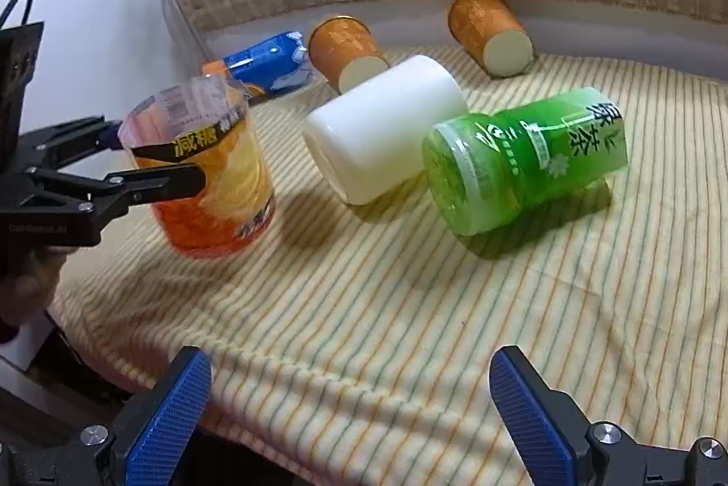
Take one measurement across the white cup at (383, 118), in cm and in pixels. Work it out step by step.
True size ≈ 6.8 cm
Edge pixels: (363, 82), (415, 175)
Size in pixels = √((415 - 363)² + (175 - 82)²) = 107 px
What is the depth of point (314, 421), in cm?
18.4
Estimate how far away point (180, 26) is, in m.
0.58
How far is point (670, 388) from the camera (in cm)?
13.5
